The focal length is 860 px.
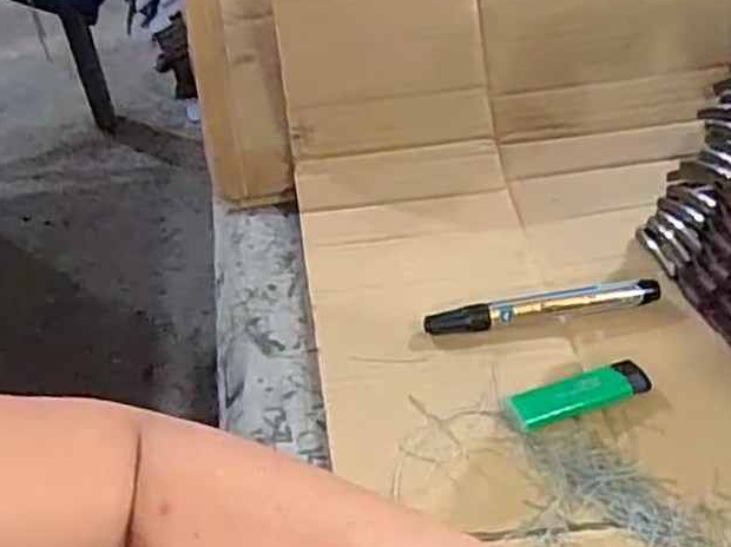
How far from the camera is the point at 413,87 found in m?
0.63

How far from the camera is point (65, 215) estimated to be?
2133 mm

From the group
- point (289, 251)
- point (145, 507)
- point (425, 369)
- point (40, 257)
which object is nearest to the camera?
point (145, 507)

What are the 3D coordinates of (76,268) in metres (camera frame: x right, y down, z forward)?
(-0.675, -0.013, 2.003)

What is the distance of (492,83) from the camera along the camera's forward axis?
2.094ft

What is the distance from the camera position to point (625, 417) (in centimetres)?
46.6

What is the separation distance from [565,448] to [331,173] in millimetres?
272

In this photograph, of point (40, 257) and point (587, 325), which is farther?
point (40, 257)

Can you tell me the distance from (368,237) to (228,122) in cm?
15.1

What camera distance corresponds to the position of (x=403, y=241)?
586 millimetres

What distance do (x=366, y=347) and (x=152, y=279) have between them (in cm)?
152.9

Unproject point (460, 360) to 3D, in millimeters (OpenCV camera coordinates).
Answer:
(55, 50, 500)

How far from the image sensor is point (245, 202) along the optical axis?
2.083 ft

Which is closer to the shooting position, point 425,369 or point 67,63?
point 425,369

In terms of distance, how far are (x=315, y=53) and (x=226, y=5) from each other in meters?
0.09

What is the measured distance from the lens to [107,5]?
2277mm

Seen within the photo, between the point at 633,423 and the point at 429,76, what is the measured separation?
302mm

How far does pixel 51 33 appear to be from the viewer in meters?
2.67

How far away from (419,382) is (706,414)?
0.16 meters

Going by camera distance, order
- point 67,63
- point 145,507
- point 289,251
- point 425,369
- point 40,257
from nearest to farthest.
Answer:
point 145,507 < point 425,369 < point 289,251 < point 40,257 < point 67,63

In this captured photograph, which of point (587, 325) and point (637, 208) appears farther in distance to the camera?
point (637, 208)

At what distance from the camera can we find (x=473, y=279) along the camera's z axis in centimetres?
55.4

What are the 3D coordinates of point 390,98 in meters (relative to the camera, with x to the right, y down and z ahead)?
(0.019, -0.130, 0.631)
